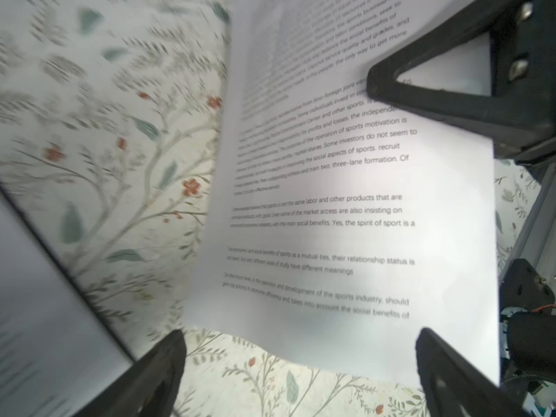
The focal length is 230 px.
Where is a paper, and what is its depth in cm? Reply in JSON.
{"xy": [347, 254], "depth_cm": 13.4}
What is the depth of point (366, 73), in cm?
14.4
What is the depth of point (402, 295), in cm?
12.0
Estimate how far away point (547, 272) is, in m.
0.329
